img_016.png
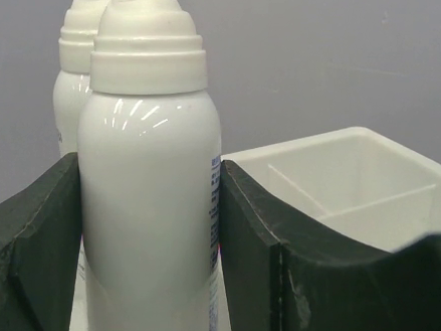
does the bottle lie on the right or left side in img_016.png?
left
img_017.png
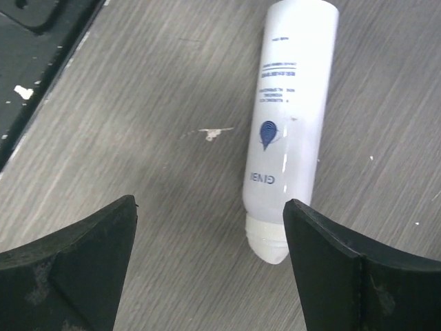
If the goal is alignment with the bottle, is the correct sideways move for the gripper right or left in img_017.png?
right
